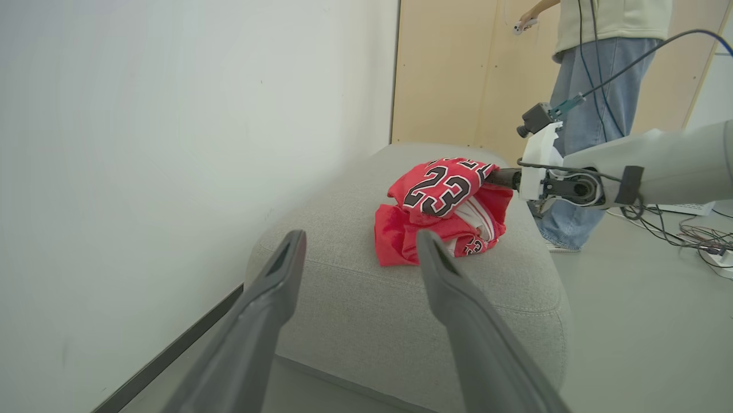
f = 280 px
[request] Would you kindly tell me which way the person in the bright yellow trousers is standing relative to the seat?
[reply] The person's trousers are actually blue, and they are standing behind the seat on the right.
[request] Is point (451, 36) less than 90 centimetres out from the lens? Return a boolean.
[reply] false
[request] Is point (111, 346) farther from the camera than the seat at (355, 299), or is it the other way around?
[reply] point (111, 346)
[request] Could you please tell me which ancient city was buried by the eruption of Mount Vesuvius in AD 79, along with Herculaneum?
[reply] Pompeii was buried by that eruption.
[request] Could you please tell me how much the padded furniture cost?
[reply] The photo can't show its price.
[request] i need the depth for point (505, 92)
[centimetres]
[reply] around 181.8 centimetres
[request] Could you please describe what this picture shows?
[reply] A robot arm reaches toward a crumpled red garment with the number 23 on a grey padded seat, while a person in jeans stands behind and two gripper fingers show in the foreground.
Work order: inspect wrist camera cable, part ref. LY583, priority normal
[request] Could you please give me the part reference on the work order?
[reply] LY583
